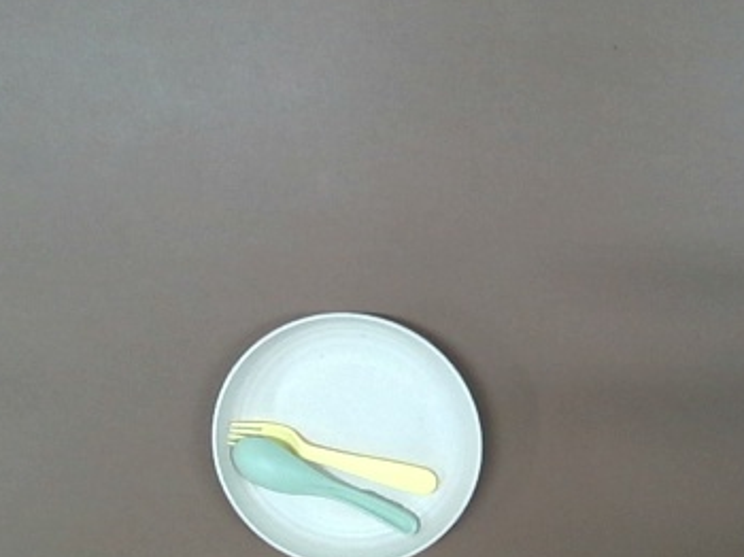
The range from the camera to the fork is 63 cm.
The plate @ (349, 377) has a width of 20 cm.
Judging by eye, the plate @ (349, 377) is 62 cm from the camera.
The estimated depth of the grey-green spoon from the camera is 62 cm.
